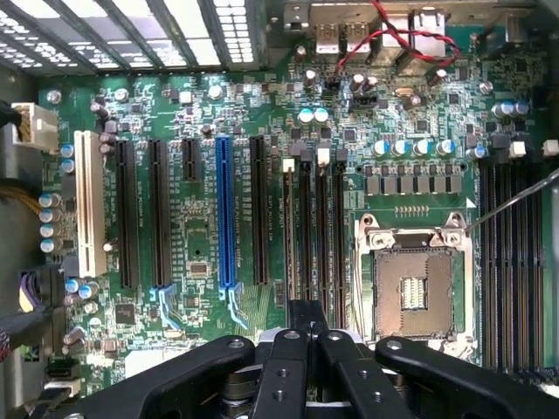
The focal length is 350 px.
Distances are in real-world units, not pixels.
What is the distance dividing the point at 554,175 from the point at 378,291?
0.110 m

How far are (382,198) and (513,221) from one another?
85 millimetres

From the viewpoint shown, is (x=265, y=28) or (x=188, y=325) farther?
(x=188, y=325)

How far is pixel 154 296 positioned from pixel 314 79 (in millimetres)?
162

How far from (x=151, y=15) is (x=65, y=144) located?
0.352ft

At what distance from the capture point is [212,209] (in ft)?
0.709

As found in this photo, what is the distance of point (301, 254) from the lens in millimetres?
214

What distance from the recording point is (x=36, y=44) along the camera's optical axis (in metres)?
0.174

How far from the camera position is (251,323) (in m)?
0.217

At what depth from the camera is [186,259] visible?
0.216 m

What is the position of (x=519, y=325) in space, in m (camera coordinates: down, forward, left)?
(0.071, 0.216, -0.153)

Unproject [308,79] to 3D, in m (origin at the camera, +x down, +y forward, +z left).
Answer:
(-0.080, 0.205, -0.018)

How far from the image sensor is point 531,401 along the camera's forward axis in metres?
0.076

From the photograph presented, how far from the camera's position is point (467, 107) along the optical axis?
21.6 cm

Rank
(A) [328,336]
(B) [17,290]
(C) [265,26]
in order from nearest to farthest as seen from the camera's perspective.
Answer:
(A) [328,336]
(C) [265,26]
(B) [17,290]

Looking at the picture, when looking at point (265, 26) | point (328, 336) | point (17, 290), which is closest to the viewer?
point (328, 336)

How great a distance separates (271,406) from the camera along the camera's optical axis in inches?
2.82

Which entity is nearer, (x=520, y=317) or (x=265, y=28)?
(x=265, y=28)

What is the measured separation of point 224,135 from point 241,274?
8.8cm

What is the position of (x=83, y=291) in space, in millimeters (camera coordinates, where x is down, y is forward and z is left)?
(48, 207, 119)

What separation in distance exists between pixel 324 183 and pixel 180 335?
13.1cm

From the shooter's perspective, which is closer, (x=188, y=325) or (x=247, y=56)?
(x=247, y=56)

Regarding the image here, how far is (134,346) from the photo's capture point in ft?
0.711
